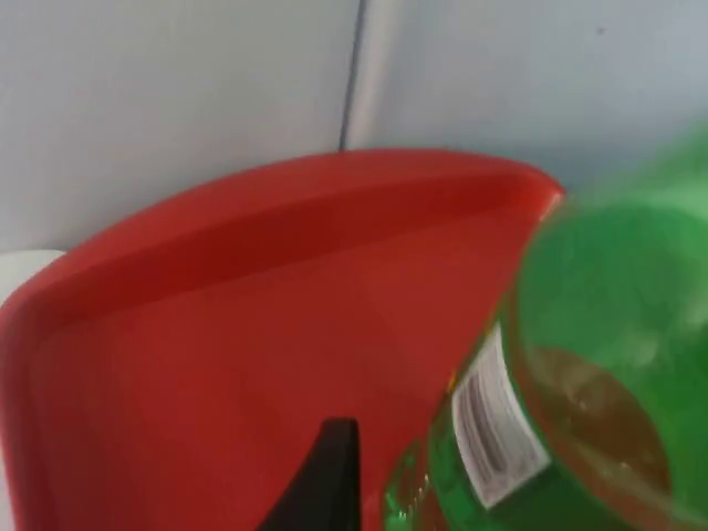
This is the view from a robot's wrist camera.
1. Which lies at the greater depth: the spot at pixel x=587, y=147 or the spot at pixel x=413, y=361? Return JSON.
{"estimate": "spot at pixel x=587, y=147"}
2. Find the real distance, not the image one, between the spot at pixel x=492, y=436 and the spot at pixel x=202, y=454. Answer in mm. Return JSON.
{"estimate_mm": 156}
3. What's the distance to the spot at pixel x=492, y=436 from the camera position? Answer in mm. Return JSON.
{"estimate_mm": 116}
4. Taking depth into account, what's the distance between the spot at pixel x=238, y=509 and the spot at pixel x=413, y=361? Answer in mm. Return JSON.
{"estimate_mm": 87}
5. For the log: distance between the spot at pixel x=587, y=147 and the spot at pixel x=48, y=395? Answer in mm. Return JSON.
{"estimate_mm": 270}
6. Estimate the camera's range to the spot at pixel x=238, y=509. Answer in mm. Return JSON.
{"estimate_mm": 237}
